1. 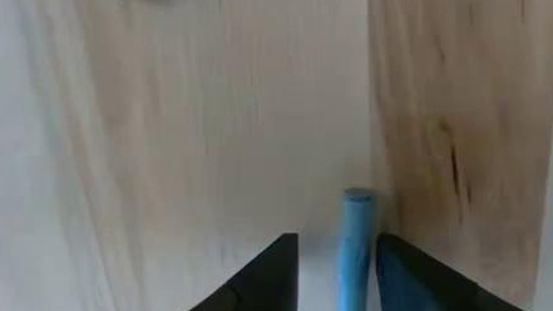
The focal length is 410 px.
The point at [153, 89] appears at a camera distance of 10.7 centimetres.
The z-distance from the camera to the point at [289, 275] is 8.2 centimetres.
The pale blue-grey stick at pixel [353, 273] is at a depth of 10.1 centimetres.
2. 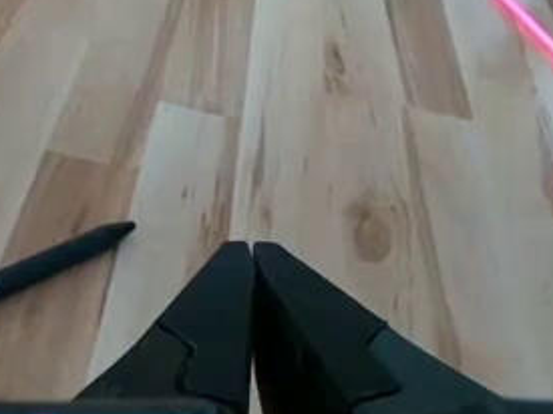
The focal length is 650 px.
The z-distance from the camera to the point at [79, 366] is 22.8 centimetres.
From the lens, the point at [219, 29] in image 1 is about 10.1 centimetres away.
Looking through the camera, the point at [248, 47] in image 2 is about 37.5 centimetres away.
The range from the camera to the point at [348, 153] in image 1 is 10.1 centimetres.
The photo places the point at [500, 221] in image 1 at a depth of 9.8 centimetres.
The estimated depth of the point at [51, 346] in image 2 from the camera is 22.9 centimetres.
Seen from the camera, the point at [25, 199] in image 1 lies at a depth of 12.0 centimetres.
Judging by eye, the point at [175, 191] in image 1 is 11.2 centimetres from the camera.
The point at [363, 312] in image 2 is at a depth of 8.2 centimetres.
